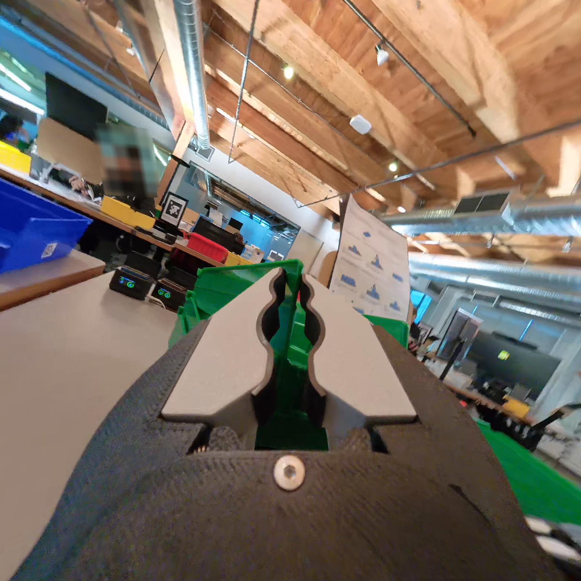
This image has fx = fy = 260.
From where the picture was taken, the blue bin seen at 25,235 is about 1.3 feet away.
Looking at the surface at 340,47 and the surface at 426,176, what sits nearer the lens is the surface at 340,47.
The camera sees the surface at 24,75 at a depth of 16.8 feet.
The distance from the camera to the surface at 494,56 is 7.5 feet.
Between the surface at 188,301 and the surface at 254,64, the more distant from the lens is the surface at 254,64.
Along the camera's viewing axis, the surface at 369,19 is 8.5 feet out.
Measured point to point, the surface at 254,64 and the surface at 494,56 are 10.3 feet apart.
As the crow flies, the blue bin seen at 25,235 to the surface at 340,47 is 12.6 feet.
